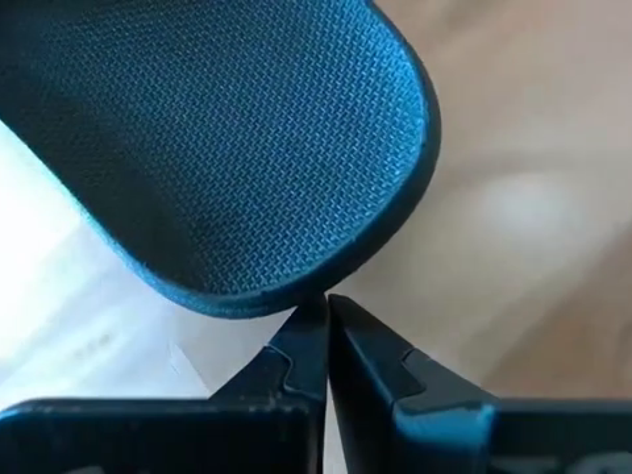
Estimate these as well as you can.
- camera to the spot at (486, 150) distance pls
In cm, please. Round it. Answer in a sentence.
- The camera sees the spot at (486, 150) at a depth of 11 cm.
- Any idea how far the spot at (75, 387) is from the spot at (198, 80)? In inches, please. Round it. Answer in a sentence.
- Taking depth into account, the spot at (75, 387) and the spot at (198, 80) are 4 in apart.
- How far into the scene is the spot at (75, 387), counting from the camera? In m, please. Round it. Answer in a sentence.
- The camera is separated from the spot at (75, 387) by 0.12 m.
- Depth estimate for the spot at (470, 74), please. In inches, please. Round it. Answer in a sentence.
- The spot at (470, 74) is at a depth of 5 in.
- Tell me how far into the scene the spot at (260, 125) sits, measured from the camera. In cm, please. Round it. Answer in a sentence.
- The spot at (260, 125) appears at a camera distance of 11 cm.
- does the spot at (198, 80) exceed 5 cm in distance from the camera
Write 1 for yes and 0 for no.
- 1
